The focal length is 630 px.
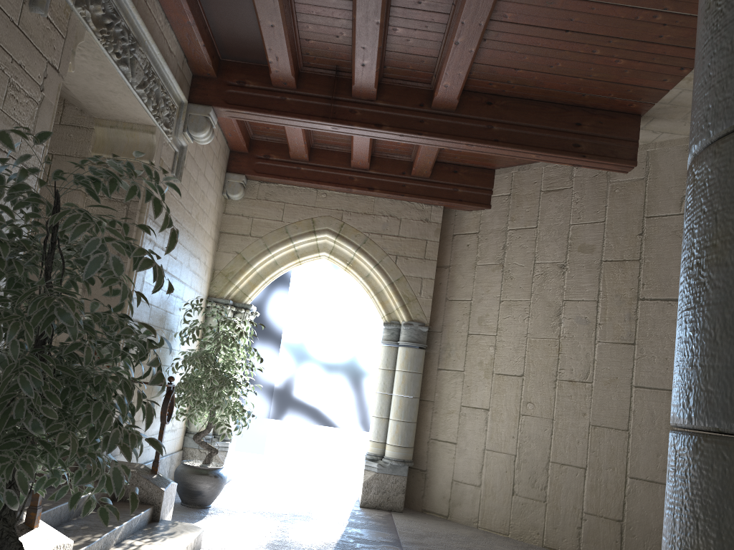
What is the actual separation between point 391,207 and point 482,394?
2001 mm

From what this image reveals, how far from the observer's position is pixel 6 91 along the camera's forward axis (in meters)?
2.40

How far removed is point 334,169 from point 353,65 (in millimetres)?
1940

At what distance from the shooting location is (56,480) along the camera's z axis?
5.55ft

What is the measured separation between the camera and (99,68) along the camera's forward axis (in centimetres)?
334

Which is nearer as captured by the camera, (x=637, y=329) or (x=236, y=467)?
(x=637, y=329)

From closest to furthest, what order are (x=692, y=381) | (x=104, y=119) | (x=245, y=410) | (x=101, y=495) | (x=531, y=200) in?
(x=692, y=381)
(x=101, y=495)
(x=104, y=119)
(x=245, y=410)
(x=531, y=200)

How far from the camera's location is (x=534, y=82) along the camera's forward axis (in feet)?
14.6

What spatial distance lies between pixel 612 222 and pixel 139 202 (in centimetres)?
368

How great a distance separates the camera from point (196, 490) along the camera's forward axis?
481 centimetres

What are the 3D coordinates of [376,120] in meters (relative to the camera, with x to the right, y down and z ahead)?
(0.07, -1.35, 4.64)

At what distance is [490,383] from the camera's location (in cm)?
574

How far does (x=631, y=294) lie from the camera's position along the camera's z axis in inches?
198

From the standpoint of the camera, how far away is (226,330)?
16.6 feet

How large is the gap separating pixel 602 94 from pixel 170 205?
3.17 meters

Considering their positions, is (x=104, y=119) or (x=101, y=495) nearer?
(x=101, y=495)

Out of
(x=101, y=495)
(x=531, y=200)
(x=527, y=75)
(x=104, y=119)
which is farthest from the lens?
(x=531, y=200)

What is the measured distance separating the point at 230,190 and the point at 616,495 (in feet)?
14.0

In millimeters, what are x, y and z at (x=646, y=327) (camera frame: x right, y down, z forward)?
(2156, 178, 4903)

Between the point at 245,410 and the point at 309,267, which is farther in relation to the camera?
the point at 309,267

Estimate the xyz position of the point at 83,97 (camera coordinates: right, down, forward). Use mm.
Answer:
(-1674, -1223, 3750)

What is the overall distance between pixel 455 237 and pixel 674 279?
84.5 inches

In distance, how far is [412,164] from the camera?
6110 mm
